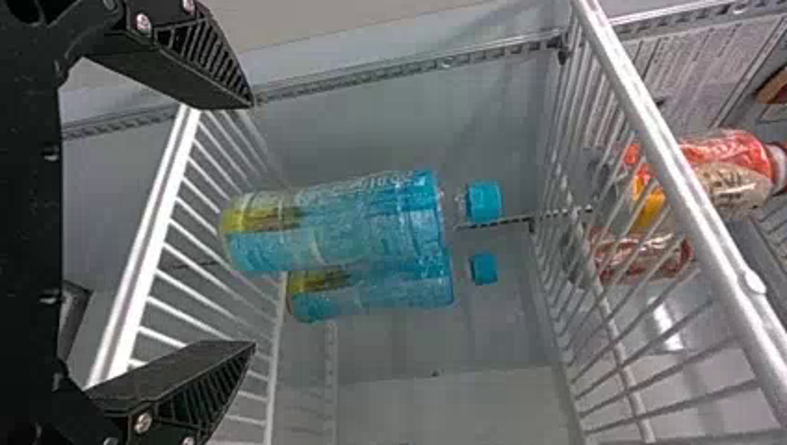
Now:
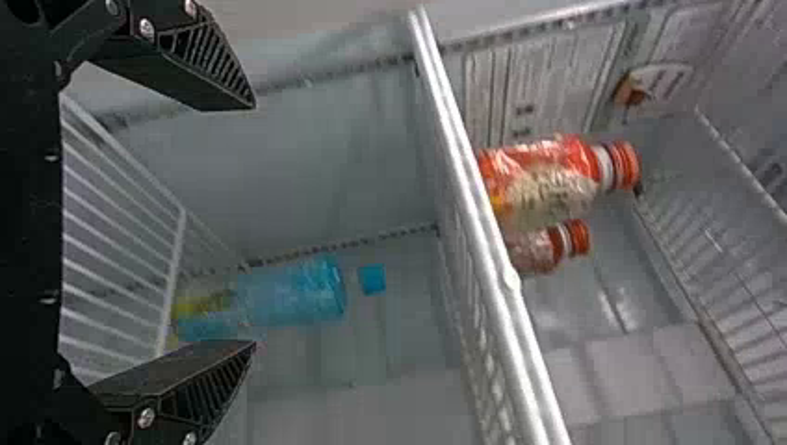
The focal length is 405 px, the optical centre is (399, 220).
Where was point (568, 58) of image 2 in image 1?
[720, 48]
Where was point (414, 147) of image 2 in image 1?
[530, 137]
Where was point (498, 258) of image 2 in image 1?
[734, 260]
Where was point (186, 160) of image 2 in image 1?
[305, 138]
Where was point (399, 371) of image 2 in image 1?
[487, 364]
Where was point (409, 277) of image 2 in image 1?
hidden
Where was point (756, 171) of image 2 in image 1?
out of view
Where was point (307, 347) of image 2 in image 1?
[392, 332]
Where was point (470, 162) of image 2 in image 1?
[680, 154]
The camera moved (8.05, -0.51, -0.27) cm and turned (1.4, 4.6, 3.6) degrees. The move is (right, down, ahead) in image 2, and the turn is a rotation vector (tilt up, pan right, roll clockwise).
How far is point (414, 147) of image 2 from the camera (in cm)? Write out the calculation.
Same point in image 1: (530, 137)
Lens distortion: small
Corrected for the turn = (530, 137) rotated by (-1.4, -4.6, -3.6) degrees = (489, 142)
Disparity in x = 489 - 414 = 75 px
Pixels from centre = 489 - 399 = 90 px
Depth = (focal length · move right - pixels from centre · move ahead) / disparity = (405 · 8.05 - 90 · (-0.27)) / 75 = (3260.25 - (-24.3)) / 75 = 3284.55 / 75 = 43.8 cm
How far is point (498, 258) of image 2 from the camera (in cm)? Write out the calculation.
Same point in image 1: (734, 260)
Lens distortion: small
Corrected for the turn = (734, 260) rotated by (-1.4, -4.6, -3.6) degrees = (685, 248)
Disparity in x = 685 - 498 = 187 px
Pixels from centre = 685 - 399 = 286 px
Depth = (focal length · move right - pixels from centre · move ahead) / disparity = (405 · 8.05 - 286 · (-0.27)) / 187 = (3260.25 - (-77.22)) / 187 = 3337.47 / 187 = 17.8 cm
